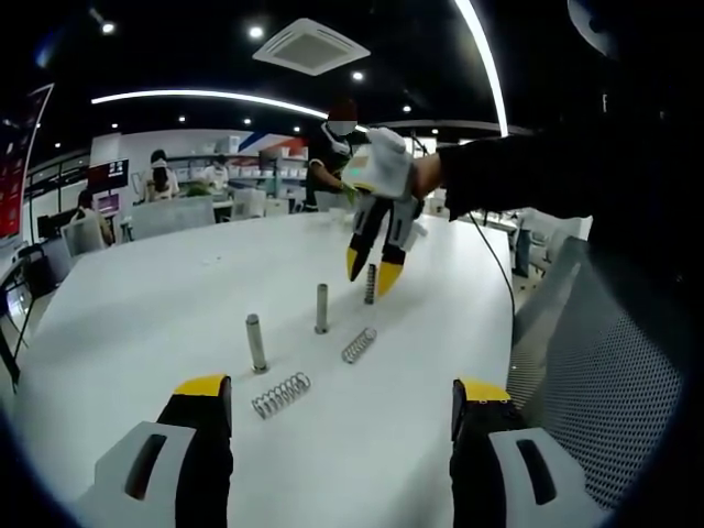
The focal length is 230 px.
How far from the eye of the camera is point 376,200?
0.982ft

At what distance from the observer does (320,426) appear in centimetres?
14.6

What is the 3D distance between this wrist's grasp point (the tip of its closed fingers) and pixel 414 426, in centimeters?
8.3

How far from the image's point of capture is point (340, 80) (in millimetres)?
2772

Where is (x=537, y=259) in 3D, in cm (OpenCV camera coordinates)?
(315.1, -23.3, 294.0)

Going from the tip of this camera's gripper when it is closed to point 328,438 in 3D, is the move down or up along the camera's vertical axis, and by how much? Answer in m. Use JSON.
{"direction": "down", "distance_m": 0.060}

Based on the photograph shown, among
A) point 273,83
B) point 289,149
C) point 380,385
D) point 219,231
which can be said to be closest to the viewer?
point 380,385

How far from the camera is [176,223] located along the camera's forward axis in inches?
36.46

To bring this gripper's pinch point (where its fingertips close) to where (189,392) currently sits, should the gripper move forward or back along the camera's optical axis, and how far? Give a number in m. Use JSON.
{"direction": "back", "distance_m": 0.042}

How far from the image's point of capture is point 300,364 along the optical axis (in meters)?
0.210

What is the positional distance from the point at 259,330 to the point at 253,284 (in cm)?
21.8

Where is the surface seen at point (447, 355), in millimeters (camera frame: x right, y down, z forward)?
(109, 92, 231)

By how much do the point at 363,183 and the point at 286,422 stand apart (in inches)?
9.45

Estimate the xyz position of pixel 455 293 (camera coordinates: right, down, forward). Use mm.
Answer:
(196, 37, 393)

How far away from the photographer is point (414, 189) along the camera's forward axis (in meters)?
0.268

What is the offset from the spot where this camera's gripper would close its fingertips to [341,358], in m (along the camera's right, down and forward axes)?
(-0.011, 0.027, 0.109)

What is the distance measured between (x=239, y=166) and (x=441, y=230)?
13.493 feet

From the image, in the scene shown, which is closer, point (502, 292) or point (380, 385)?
point (380, 385)

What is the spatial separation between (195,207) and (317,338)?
1.178m

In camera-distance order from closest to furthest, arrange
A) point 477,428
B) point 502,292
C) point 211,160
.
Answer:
point 477,428, point 502,292, point 211,160

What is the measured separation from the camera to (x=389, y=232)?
0.288 metres

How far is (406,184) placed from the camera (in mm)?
247

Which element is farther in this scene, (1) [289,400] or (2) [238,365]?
(2) [238,365]

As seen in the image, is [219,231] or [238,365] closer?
[238,365]

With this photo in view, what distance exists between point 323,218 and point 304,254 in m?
0.725

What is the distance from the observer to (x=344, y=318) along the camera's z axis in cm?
29.8

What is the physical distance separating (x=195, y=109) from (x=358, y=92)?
3014 millimetres
